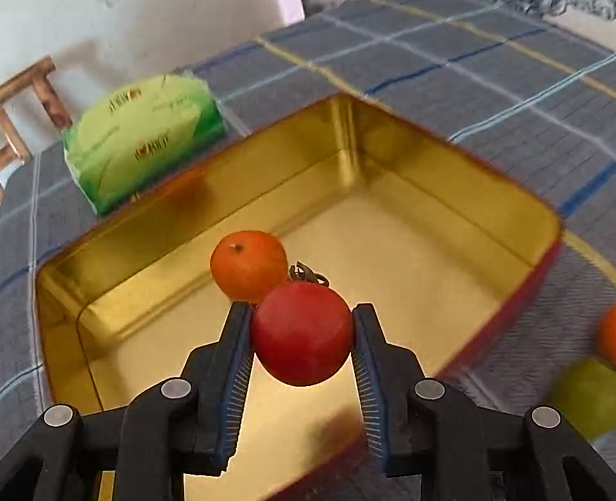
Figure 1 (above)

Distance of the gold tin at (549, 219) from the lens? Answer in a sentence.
The z-distance from the camera to the gold tin at (549, 219) is 16.2 cm.
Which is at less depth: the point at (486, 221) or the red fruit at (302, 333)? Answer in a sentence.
Of the point at (486, 221) and the red fruit at (302, 333), nearest the camera position is the red fruit at (302, 333).
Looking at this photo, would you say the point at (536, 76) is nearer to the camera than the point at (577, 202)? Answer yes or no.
No.
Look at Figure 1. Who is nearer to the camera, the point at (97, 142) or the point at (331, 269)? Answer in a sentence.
Looking at the point at (97, 142) and the point at (331, 269), the camera sits closer to the point at (331, 269).
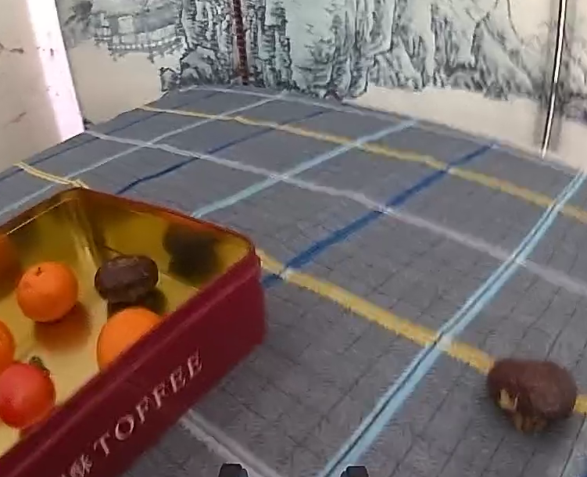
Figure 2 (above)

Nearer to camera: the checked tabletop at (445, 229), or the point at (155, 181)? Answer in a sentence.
The checked tabletop at (445, 229) and the point at (155, 181) differ in depth, and the closer of them is the checked tabletop at (445, 229).
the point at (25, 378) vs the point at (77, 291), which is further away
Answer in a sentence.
Looking at the point at (25, 378) and the point at (77, 291), the one further back is the point at (77, 291).
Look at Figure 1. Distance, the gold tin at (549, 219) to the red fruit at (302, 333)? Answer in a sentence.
A string stretched from the gold tin at (549, 219) to the red fruit at (302, 333) would measure 13.3 cm.
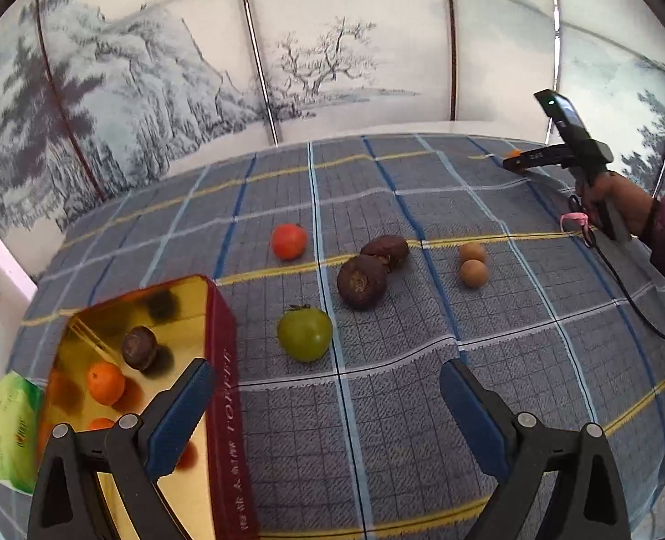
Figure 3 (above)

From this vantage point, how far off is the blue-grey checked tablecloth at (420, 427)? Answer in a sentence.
Seen from the camera, the blue-grey checked tablecloth at (420, 427) lies at a depth of 14.8 cm.
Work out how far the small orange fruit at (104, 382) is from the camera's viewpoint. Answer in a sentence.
The depth at the small orange fruit at (104, 382) is 15.6 cm.
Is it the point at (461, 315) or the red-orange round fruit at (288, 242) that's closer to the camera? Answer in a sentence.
The nearer to the camera, of the point at (461, 315) and the red-orange round fruit at (288, 242), is the point at (461, 315).
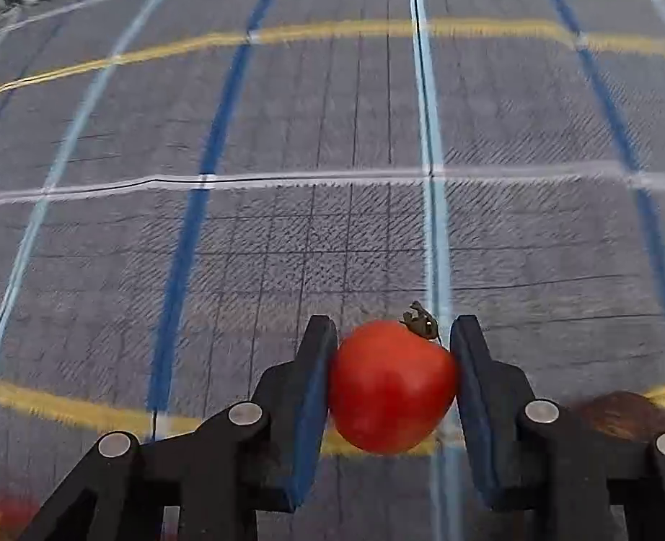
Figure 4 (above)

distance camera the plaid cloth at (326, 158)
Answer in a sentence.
The depth at the plaid cloth at (326, 158) is 19.6 cm.
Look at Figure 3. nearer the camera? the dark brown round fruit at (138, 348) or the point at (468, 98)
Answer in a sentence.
The dark brown round fruit at (138, 348) and the point at (468, 98) differ in depth, and the closer of them is the dark brown round fruit at (138, 348).
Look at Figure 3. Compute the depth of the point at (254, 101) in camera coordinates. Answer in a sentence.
The camera is separated from the point at (254, 101) by 55.6 cm.
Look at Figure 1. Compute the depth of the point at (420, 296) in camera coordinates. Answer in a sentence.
Judging by eye, the point at (420, 296) is 20.4 cm from the camera.
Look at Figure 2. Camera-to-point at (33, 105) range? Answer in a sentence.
The point at (33, 105) appears at a camera distance of 103.3 cm.
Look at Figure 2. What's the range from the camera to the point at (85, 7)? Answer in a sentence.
From where the picture was taken, the point at (85, 7) is about 88.7 cm away.
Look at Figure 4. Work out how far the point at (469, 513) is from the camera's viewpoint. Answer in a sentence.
The depth of the point at (469, 513) is 12.9 cm.
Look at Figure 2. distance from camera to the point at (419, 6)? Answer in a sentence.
The point at (419, 6) sits 61.4 cm from the camera.
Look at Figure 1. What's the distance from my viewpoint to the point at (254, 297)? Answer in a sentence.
The range from the camera to the point at (254, 297) is 19.9 cm.
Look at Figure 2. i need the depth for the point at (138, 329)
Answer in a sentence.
In camera coordinates, the point at (138, 329) has a depth of 20.2 cm.
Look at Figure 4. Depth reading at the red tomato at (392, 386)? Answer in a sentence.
Judging by eye, the red tomato at (392, 386) is 9.9 cm from the camera.
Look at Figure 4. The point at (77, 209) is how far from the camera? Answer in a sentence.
The camera is separated from the point at (77, 209) by 20.2 cm.
